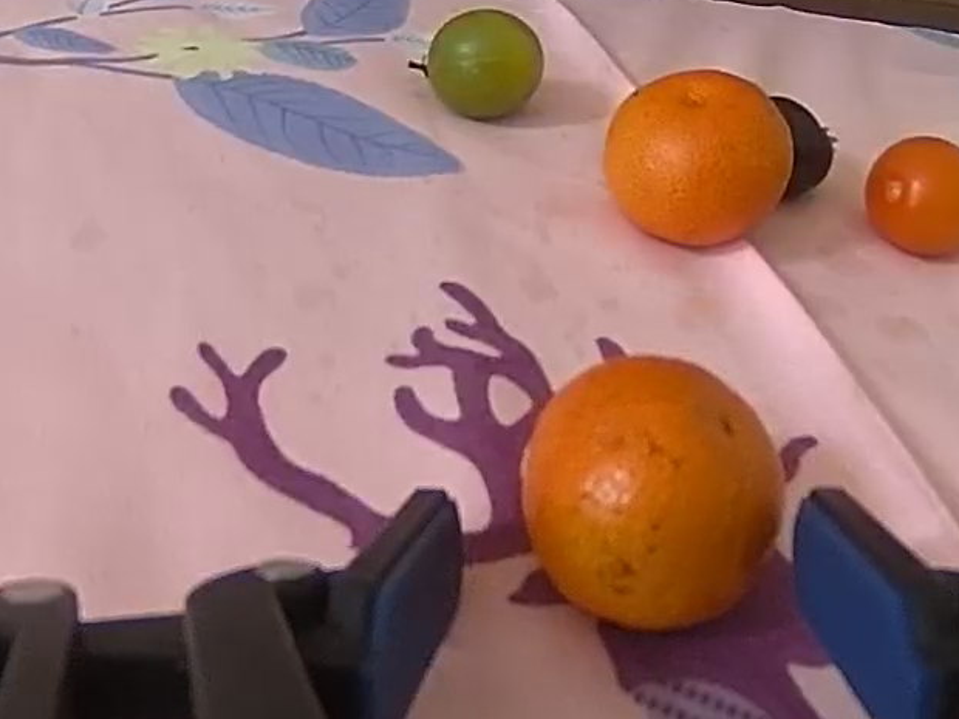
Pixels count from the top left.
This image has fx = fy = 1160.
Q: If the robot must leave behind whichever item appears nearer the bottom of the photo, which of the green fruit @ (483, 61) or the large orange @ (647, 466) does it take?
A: the green fruit
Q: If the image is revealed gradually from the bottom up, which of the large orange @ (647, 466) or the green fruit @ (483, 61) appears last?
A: the green fruit
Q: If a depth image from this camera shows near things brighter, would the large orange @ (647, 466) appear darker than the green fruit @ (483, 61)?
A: no
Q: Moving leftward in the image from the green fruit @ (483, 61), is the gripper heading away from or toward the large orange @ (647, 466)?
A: away from
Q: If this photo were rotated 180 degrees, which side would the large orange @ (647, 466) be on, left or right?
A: left
